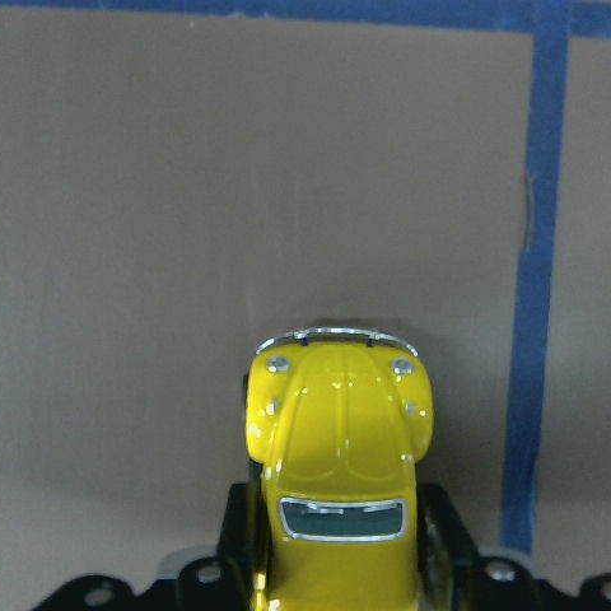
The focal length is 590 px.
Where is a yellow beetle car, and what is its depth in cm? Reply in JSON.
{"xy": [339, 397], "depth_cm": 14.4}
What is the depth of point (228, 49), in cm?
16.1
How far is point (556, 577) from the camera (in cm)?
17.7
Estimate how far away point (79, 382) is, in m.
0.17
